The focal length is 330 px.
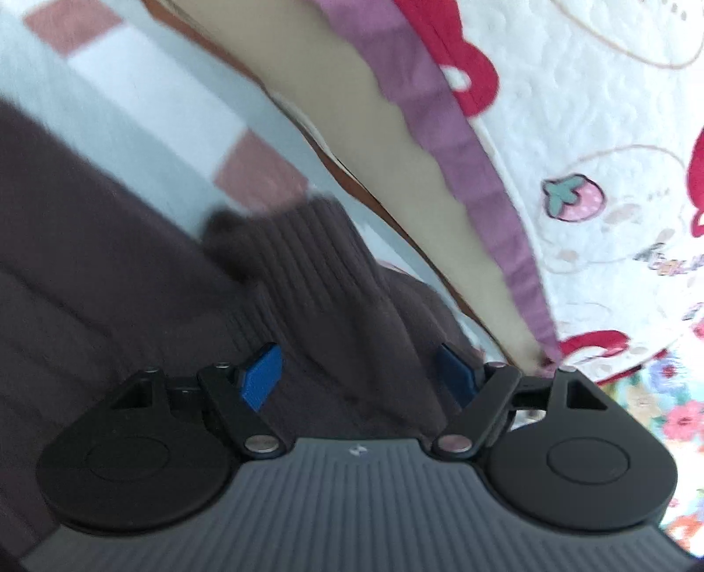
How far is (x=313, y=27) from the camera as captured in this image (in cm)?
16.5

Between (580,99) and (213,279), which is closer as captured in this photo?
(213,279)

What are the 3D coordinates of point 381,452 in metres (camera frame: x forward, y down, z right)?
(0.058, 0.034, 0.005)

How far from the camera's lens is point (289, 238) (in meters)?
0.153

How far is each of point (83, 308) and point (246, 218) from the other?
0.357 feet

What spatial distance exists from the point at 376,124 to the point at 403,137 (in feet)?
0.078

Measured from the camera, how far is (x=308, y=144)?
247 mm

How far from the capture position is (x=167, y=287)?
0.128 meters

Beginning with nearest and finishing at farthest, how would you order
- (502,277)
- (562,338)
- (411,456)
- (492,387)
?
(411,456) → (492,387) → (502,277) → (562,338)

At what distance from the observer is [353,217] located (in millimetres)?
278

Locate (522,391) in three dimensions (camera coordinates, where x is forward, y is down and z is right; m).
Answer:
(0.086, 0.034, 0.050)

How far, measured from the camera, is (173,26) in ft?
0.493

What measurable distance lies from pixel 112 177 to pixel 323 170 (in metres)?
0.169

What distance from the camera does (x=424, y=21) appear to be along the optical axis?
15.3 cm

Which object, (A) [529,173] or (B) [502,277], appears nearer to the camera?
(A) [529,173]

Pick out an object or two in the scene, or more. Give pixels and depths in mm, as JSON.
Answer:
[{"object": "checked rug", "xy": [144, 88], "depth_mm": 135}]

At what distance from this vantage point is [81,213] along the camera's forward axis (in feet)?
0.325

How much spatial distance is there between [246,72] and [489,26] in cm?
17.1
